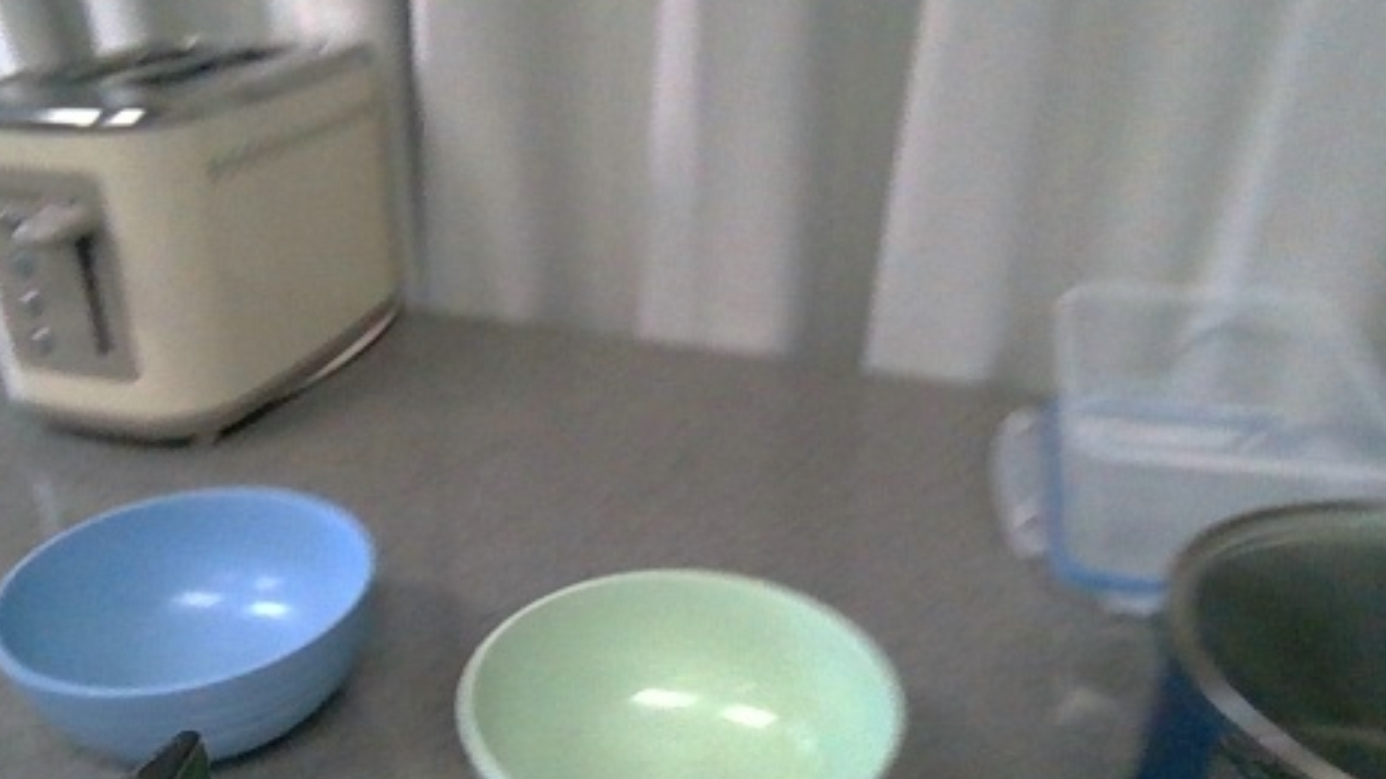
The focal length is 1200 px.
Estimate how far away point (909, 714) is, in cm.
44.4
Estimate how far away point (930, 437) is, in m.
0.653
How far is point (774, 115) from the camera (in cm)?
67.6
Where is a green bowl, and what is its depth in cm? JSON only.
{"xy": [677, 735], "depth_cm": 42.4}
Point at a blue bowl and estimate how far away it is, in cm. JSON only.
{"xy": [184, 621], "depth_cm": 48.4}
